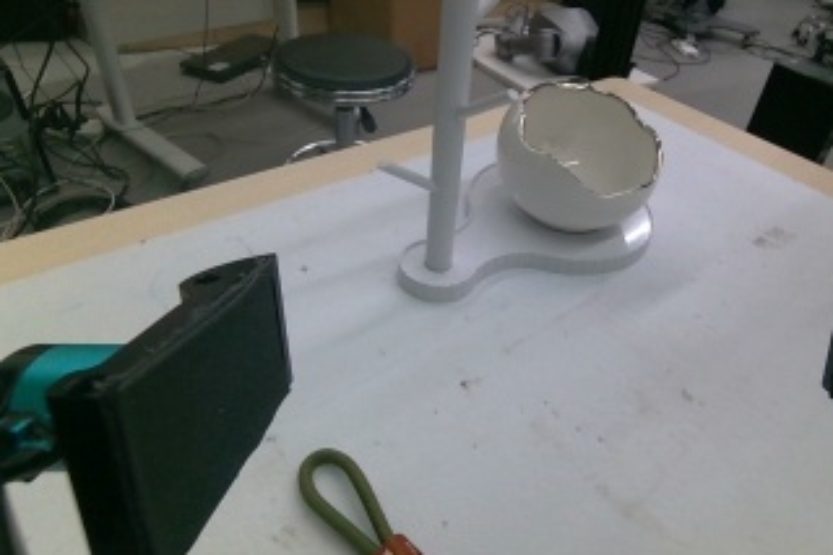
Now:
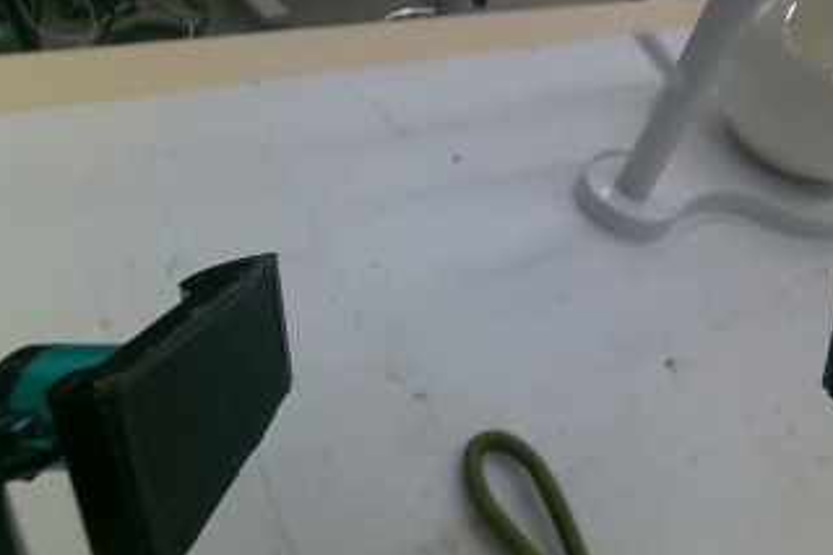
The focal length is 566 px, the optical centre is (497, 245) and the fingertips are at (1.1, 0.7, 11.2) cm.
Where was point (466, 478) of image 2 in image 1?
[300, 486]
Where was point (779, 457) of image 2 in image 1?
[544, 432]
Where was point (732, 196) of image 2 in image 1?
[519, 255]
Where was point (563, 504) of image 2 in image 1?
[369, 490]
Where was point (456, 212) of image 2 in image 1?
[302, 307]
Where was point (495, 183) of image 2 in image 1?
[334, 281]
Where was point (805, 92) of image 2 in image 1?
[543, 173]
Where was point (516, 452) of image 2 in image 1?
[338, 461]
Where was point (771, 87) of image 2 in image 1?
[524, 173]
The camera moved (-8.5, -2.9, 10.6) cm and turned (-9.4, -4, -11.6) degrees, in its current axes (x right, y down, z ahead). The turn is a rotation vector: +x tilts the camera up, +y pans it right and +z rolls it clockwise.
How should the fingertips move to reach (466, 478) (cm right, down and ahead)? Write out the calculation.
In image 1: (300, 486)
Lens distortion: small
Without the rotation = (300, 486) rotated by (9.4, 4, 11.6) degrees = (319, 342)
Parallax in x = 319 − 466 = -147 px
Pixels from centre = 319 − 497 = -178 px
Depth = (focal length × move right − pixels from centre × move ahead) / parallax = (566 × (-8.5) − (-178) × 10.6) / (-147) = (-4811 − (-1886.8)) / (-147) = -2924.2 / (-147) = 19.9 cm
Right of the camera = (x − centre x) × depth / focal length = (466 − 497) × 19.9 / 566 = -1.1 cm
Down from the camera = (y − centre y) × depth / focal length = (478 − 245) × 19.9 / 566 = 8.2 cm
Offset = (right, down, depth) − fingertips = (-1.1, 8.2, 19.9) − (1.1, 0.7, 11.2) = (-2.2, 7.5, 8.7) cm
Would the fingertips close on that exact spot? no
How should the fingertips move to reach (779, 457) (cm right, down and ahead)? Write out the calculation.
In image 1: (544, 432)
Lens distortion: small
Without the rotation = (544, 432) rotated by (9.4, 4, 11.6) degrees = (553, 344)
Parallax in x = 553 − 779 = -226 px
Pixels from centre = 553 − 497 = 56 px
Depth = (focal length × move right − pixels from centre × move ahead) / parallax = (566 × (-8.5) − 56 × 10.6) / (-226) = (-4811 − 593.6) / (-226) = -5404.6 / (-226) = 23.9 cm
Right of the camera = (x − centre x) × depth / focal length = (779 − 497) × 23.9 / 566 = 11.9 cm
Down from the camera = (y − centre y) × depth / focal length = (457 − 245) × 23.9 / 566 = 9.0 cm
Offset = (right, down, depth) − fingertips = (11.9, 9.0, 23.9) − (1.1, 0.7, 11.2) = (10.8, 8.3, 12.7) cm
Would the fingertips close on that exact spot? no
